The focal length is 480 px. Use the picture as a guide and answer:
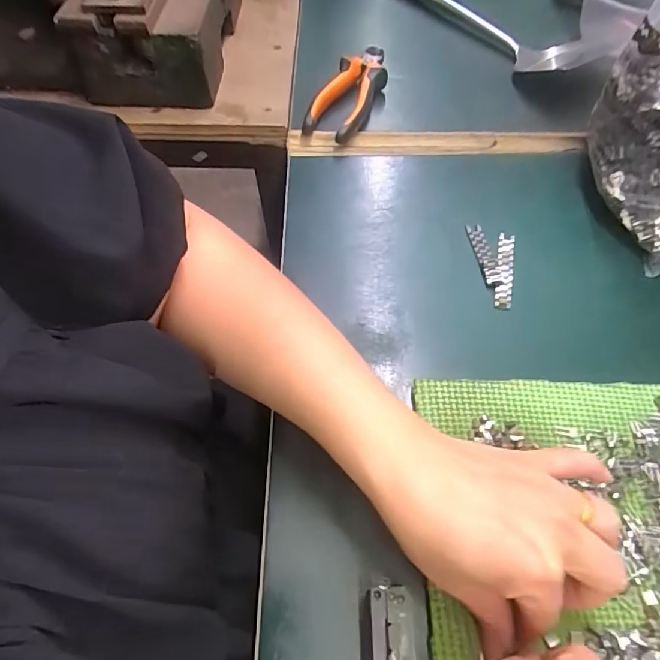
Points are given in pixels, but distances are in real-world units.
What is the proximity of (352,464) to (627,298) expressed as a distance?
304 mm

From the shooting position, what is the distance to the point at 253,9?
655 millimetres

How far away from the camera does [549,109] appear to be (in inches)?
21.00

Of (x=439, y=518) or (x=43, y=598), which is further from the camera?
(x=439, y=518)

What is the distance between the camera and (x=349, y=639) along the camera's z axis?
0.266 metres

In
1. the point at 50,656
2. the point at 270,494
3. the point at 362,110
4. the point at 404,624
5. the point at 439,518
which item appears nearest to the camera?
the point at 50,656

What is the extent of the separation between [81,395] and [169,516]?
0.064m

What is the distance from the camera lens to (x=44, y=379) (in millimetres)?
182

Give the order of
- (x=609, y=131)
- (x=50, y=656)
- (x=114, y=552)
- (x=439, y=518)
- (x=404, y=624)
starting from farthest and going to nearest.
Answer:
(x=609, y=131)
(x=404, y=624)
(x=439, y=518)
(x=114, y=552)
(x=50, y=656)

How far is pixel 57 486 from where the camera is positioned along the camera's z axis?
0.588ft

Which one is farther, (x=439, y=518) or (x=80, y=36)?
(x=80, y=36)

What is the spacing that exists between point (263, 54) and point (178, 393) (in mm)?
509

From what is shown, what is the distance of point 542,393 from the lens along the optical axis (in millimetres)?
331

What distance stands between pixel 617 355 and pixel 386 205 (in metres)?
0.232

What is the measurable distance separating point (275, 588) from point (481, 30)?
2.125 ft

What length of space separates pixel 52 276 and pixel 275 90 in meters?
0.439

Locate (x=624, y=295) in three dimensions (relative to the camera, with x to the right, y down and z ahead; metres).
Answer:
(0.247, -0.029, 0.402)

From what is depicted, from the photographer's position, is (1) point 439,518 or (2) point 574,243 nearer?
(1) point 439,518

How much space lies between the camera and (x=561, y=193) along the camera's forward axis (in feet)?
1.422

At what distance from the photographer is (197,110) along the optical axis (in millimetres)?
521

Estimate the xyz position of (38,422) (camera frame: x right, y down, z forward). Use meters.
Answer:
(-0.109, 0.034, 0.180)

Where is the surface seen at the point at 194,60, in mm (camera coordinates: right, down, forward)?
(-136, -272, 485)

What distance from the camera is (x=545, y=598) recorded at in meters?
0.213
